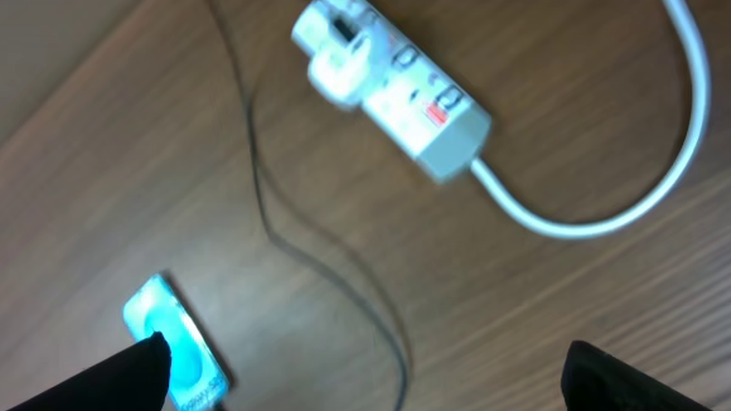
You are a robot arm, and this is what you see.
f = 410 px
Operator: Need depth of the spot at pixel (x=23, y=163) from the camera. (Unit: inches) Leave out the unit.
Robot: 20.6
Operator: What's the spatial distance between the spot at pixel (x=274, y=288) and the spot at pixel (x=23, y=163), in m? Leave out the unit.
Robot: 0.396
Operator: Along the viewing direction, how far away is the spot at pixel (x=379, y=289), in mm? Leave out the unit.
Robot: 369
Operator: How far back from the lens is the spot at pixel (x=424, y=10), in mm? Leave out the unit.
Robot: 377
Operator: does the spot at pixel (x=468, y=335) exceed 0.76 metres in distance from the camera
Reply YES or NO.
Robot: NO
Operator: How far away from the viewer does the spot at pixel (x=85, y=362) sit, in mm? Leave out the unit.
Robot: 468
